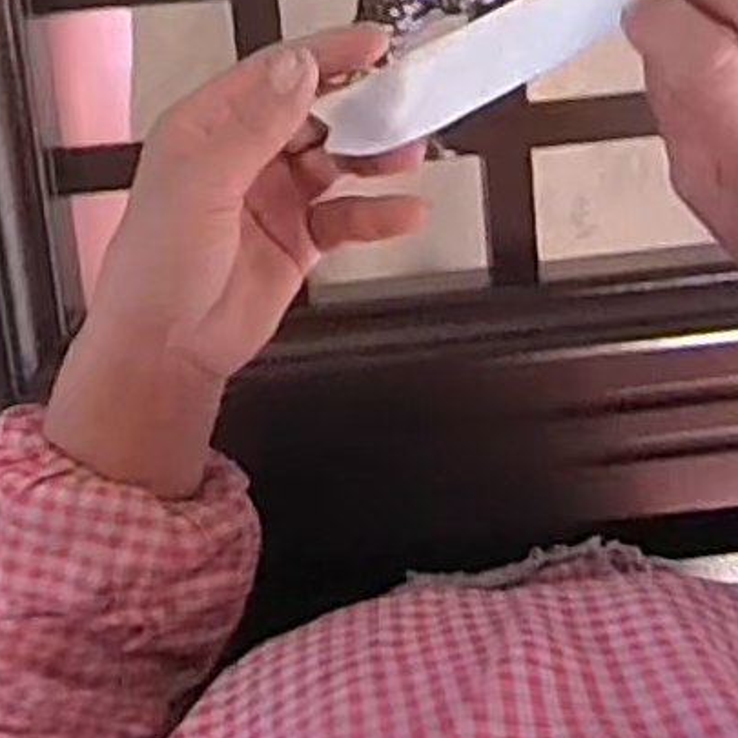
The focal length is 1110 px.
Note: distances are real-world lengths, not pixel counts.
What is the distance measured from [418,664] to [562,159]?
38.8 cm

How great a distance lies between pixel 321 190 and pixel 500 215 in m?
0.191

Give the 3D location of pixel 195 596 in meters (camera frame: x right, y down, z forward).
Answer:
(-0.065, 0.084, 0.421)

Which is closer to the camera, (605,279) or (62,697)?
(62,697)

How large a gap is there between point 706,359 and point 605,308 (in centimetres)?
5.8

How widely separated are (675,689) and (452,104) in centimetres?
20.1

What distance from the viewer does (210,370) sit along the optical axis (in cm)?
41.3

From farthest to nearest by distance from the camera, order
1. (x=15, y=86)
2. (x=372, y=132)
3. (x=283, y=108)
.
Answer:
(x=15, y=86)
(x=372, y=132)
(x=283, y=108)

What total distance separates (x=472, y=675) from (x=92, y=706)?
0.149 metres

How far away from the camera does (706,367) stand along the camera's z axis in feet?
1.954

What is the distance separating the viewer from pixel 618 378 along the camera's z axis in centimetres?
62.2

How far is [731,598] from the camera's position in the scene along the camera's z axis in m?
0.405

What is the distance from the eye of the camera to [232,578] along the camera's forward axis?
43.0 cm

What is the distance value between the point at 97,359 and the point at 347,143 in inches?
4.67

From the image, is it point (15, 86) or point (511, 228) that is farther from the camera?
point (511, 228)

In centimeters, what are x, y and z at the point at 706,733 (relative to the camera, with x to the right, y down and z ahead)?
(9.1, 9.8, 31.1)

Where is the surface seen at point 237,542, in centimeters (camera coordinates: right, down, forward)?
(-4.9, 6.4, 42.2)

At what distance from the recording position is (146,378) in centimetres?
39.5

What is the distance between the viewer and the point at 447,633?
0.398 m

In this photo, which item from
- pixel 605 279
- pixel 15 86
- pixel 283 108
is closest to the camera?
pixel 283 108

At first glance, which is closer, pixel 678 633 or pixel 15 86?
pixel 678 633

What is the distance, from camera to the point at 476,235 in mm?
608

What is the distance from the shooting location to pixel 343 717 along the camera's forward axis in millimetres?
356
